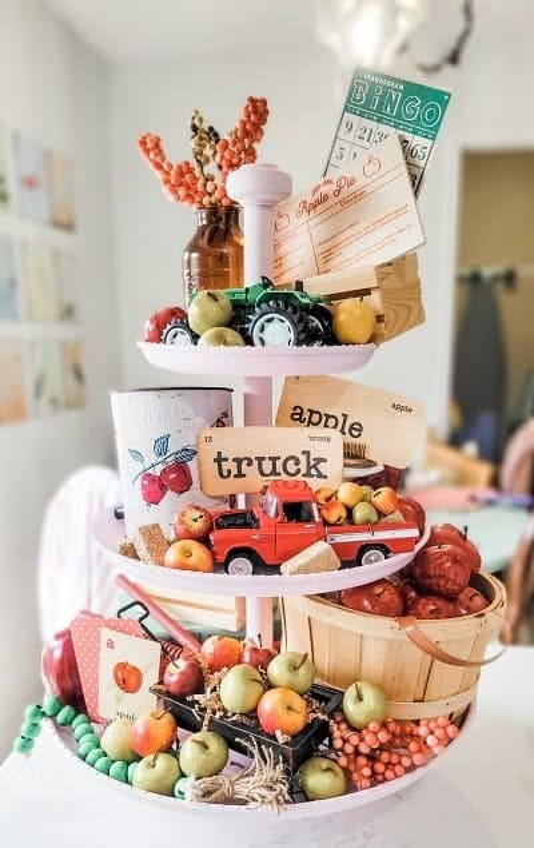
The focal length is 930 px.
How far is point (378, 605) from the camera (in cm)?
79.3
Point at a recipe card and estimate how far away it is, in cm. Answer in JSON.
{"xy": [349, 219], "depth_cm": 82.1}
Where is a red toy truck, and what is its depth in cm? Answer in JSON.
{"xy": [298, 530], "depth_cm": 75.4}
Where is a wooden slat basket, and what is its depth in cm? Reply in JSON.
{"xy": [394, 651], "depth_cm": 78.7}
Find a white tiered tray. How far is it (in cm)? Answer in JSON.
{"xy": [262, 812], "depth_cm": 72.2}
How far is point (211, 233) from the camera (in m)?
0.842
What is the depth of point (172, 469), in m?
0.793
